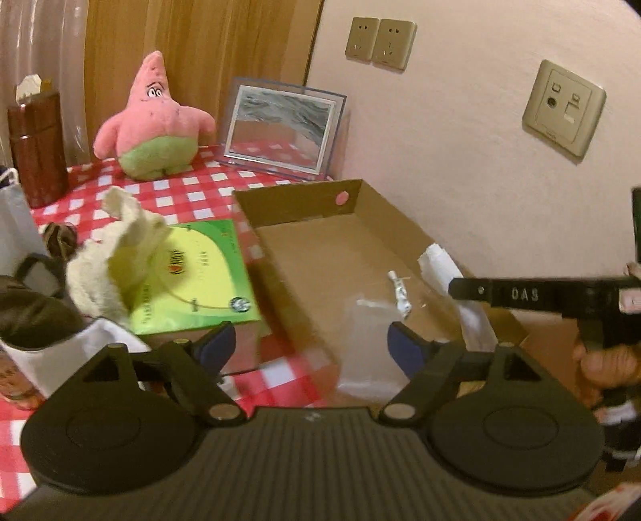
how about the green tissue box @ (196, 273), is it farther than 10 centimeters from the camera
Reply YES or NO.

YES

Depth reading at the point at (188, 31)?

around 44.0 centimeters

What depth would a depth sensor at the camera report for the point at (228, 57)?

around 52.1 centimeters

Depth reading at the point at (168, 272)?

around 22.0 centimeters

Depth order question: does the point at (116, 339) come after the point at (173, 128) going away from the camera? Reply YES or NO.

NO

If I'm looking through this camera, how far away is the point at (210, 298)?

around 21.0 centimeters

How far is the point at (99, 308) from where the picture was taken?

around 17.7 centimeters

